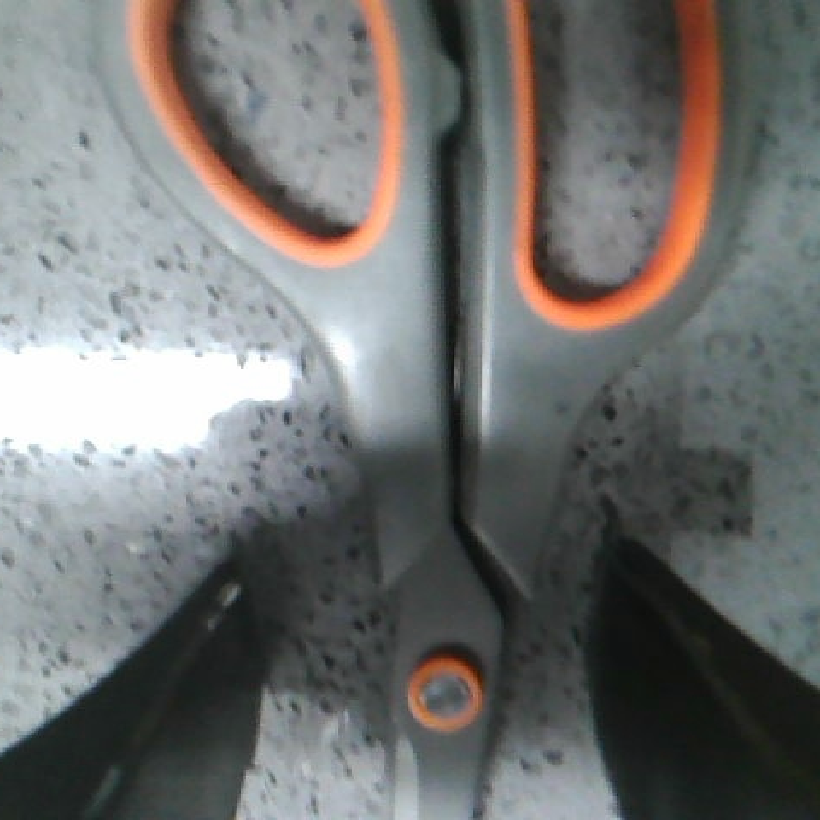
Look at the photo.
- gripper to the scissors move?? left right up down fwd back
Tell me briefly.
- 0.6 cm to the right, 3.7 cm up and 0.1 cm forward, relative to the hand.
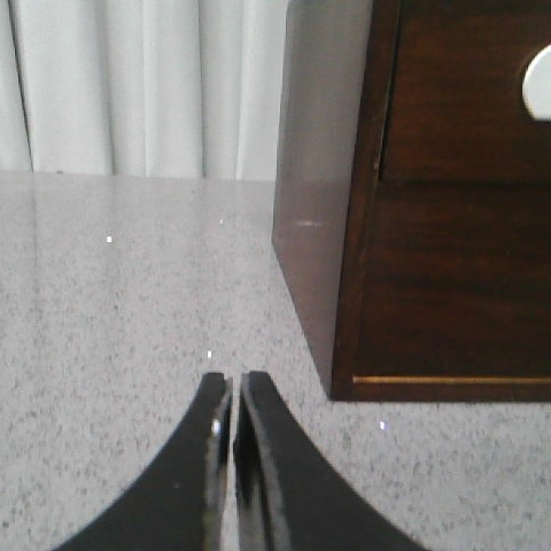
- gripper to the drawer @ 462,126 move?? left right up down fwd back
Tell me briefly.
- 10.1 cm to the right, 3.6 cm up and 15.3 cm forward, relative to the hand.
